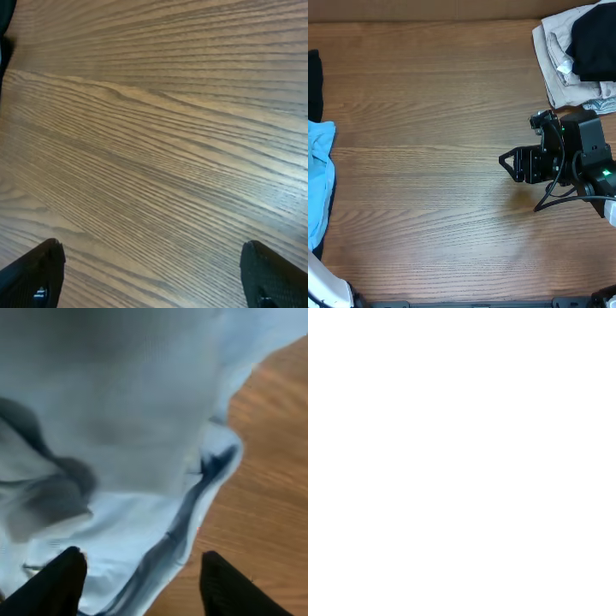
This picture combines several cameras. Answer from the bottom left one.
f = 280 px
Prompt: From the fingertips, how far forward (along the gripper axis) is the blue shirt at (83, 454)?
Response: approximately 0.070 m

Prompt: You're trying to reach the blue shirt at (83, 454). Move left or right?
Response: left

